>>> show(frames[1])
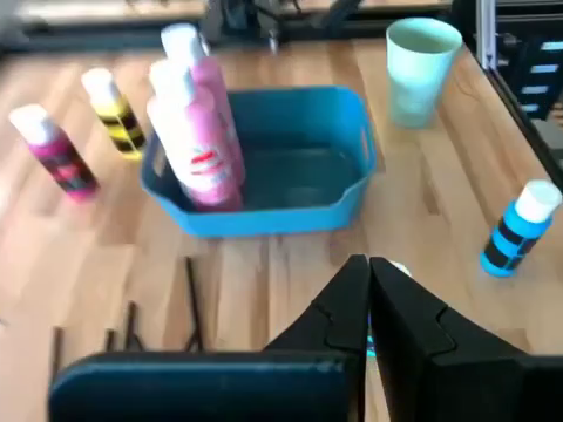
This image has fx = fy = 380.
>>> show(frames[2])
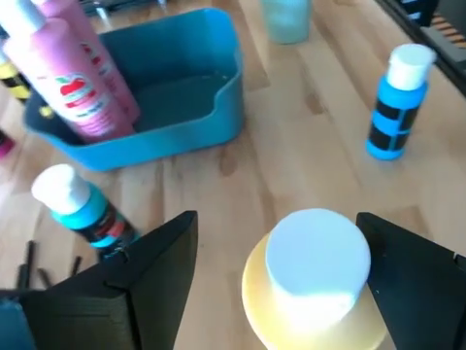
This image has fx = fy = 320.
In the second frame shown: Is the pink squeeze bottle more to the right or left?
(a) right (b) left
(b) left
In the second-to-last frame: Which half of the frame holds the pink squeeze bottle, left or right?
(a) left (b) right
(a) left
